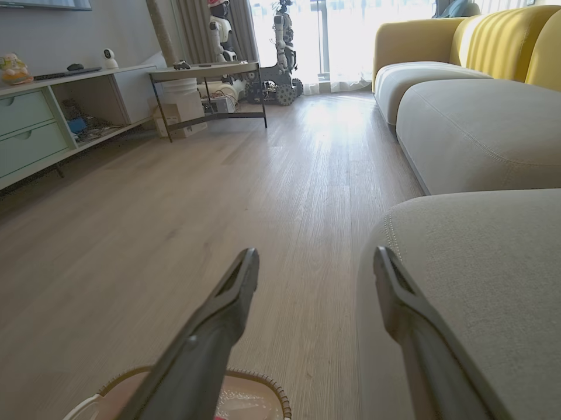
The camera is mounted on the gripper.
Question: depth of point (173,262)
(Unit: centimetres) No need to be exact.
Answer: 99cm.

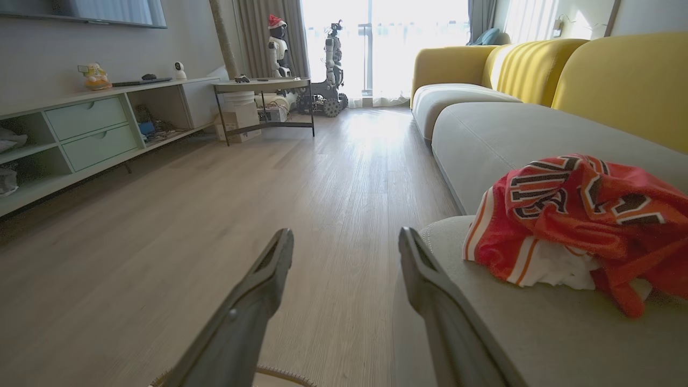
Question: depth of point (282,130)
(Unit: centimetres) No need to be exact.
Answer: 274cm.

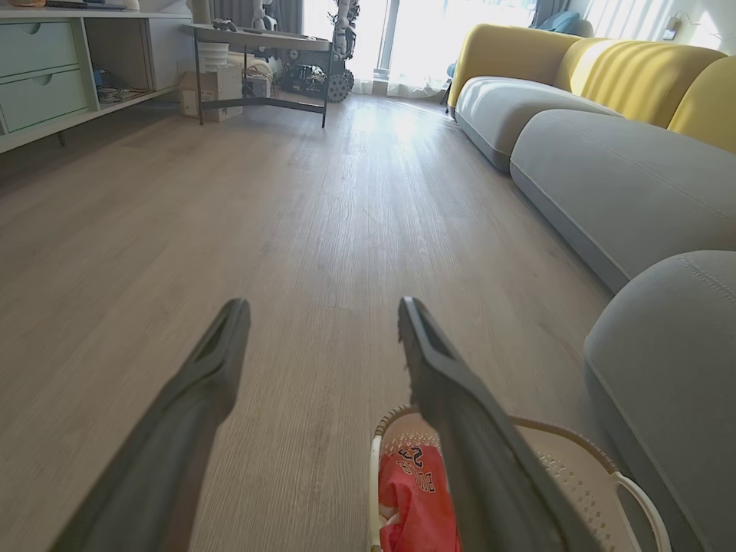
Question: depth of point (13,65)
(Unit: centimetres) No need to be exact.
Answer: 102cm.

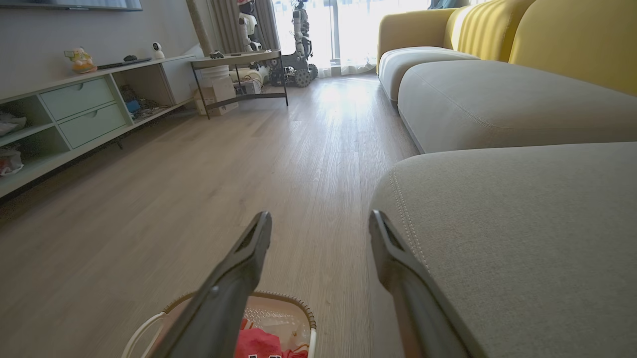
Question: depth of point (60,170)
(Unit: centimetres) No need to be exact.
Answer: 160cm.

